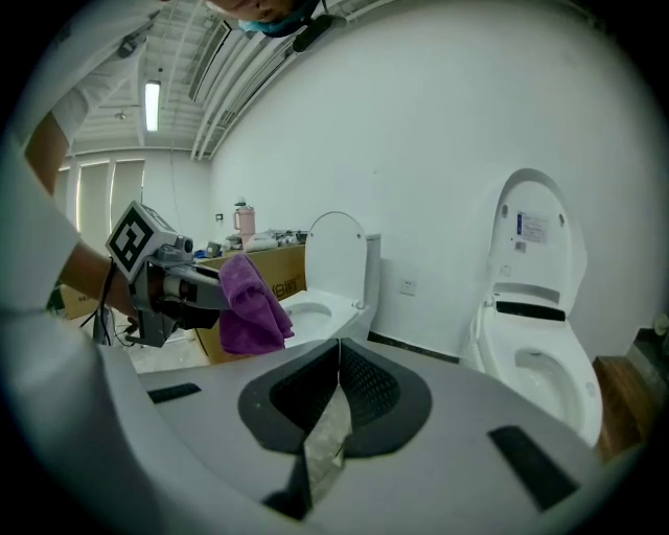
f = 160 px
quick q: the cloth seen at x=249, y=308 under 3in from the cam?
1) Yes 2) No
2
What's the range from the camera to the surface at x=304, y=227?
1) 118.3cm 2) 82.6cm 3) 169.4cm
1
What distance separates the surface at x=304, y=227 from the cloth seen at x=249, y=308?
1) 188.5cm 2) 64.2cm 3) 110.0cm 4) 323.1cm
3
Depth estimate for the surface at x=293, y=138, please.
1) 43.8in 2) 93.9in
1
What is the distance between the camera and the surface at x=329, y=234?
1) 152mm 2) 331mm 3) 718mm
3
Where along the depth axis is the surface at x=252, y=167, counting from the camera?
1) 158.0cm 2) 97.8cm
1
